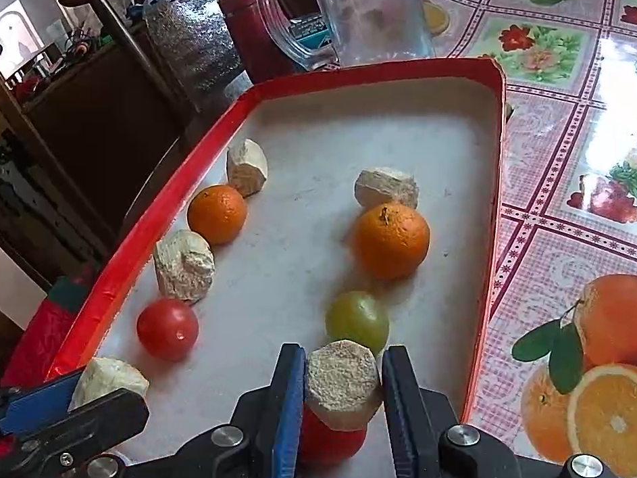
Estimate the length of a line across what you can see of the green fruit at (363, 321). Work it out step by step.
Actual size ≈ 2.5 cm
Edge pixels: (327, 310), (389, 329)
Size in the image = √((389 − 327)² + (329 − 310)²) = 65 px
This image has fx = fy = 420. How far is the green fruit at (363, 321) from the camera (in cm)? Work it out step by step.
Depth = focal length × actual size / size in the image = 420 × 2.5 / 65 = 16.2 cm
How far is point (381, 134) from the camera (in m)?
0.27
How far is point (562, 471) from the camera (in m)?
0.07
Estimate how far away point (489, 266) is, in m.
0.16
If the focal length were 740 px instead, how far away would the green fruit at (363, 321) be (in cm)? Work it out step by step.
Depth = focal length × actual size / size in the image = 740 × 2.5 / 65 = 28.5 cm
